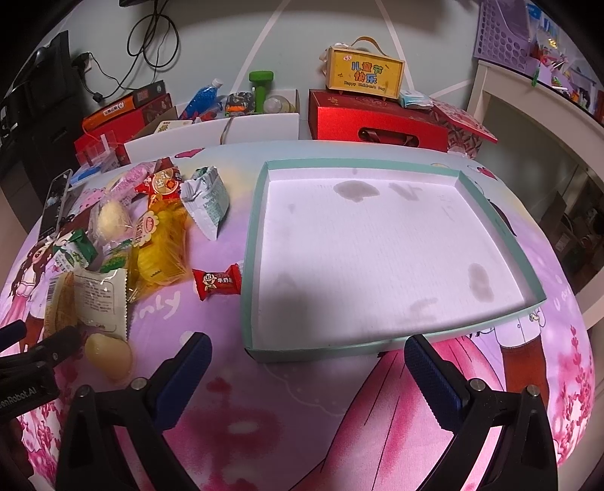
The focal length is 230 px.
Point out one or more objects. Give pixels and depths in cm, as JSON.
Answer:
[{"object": "tray", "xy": [487, 212], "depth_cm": 23.2}]

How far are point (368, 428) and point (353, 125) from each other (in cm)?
50.3

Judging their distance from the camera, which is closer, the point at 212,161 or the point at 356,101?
the point at 212,161

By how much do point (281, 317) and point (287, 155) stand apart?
26.9 cm

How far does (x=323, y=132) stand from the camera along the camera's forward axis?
422mm

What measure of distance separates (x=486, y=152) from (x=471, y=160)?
58.0 centimetres

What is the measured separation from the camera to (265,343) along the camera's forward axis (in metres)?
0.161

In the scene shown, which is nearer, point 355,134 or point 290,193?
point 290,193

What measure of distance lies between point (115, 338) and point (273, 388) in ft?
0.465

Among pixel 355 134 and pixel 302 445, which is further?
pixel 355 134

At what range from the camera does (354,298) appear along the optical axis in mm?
183

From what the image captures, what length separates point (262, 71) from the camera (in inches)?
18.54

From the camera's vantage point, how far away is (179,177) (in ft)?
0.825

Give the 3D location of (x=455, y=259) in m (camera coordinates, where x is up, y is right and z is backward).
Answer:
(0.007, 0.156, -0.207)

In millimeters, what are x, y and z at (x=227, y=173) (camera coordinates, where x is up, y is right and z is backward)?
(134, -113, -302)

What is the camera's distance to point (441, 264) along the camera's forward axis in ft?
0.667

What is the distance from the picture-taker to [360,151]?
354 millimetres

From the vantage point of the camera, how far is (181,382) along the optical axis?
70 millimetres
